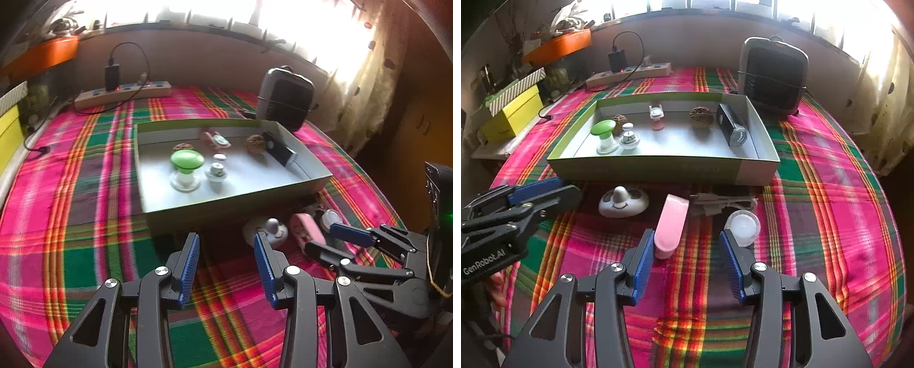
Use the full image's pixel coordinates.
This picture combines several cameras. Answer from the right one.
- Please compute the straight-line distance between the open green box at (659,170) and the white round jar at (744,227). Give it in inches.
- Roughly 3.4in
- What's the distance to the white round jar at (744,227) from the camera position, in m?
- Roughly 0.125m
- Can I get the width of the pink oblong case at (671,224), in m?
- Roughly 0.019m
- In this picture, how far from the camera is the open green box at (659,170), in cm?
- Roughly 15.3cm
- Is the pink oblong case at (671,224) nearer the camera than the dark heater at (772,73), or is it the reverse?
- The pink oblong case
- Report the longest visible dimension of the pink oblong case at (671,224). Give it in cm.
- Roughly 5.0cm
